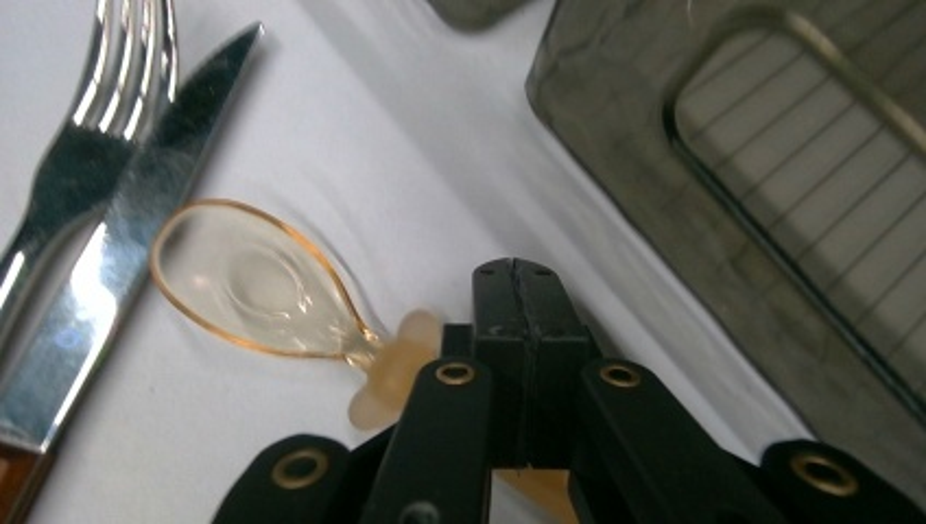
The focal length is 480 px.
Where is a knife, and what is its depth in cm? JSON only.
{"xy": [46, 378], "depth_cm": 9.5}
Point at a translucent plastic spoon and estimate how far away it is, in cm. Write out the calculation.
Position in the image: (243, 274)
Endpoints: (261, 350), (322, 254)
Apparent span = √((322 - 261)² + (350 - 254)²) = 114 px
Real span ≈ 2.5 cm
Distance from the camera = focal length · real span / apparent span = 480 · 2.5 / 114 = 10.5 cm
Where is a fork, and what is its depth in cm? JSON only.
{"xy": [127, 86], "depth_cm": 11.8}
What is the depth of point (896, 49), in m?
0.146
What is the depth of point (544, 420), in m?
0.076
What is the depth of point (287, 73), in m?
0.125
